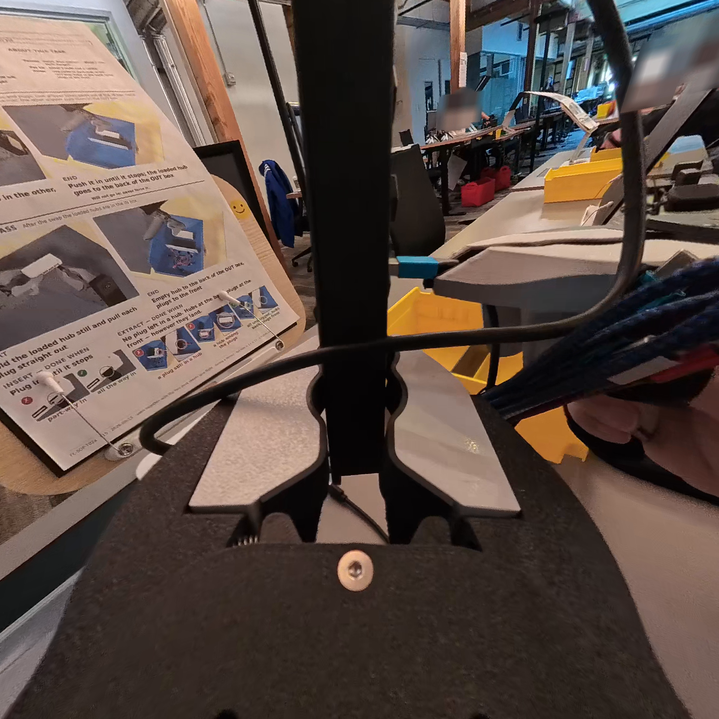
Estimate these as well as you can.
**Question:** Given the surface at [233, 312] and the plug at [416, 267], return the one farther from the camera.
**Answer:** the surface at [233, 312]

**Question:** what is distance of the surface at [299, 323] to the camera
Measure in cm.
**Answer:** around 43 cm

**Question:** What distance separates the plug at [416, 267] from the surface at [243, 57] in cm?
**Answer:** around 598 cm

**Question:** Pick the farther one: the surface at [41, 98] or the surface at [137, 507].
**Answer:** the surface at [41, 98]

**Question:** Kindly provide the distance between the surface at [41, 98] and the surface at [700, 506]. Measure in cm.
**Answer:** around 75 cm

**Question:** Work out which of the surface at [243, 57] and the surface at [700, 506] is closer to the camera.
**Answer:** the surface at [700, 506]

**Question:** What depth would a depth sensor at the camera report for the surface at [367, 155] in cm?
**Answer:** around 7 cm

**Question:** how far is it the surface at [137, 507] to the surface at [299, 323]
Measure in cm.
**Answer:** around 38 cm

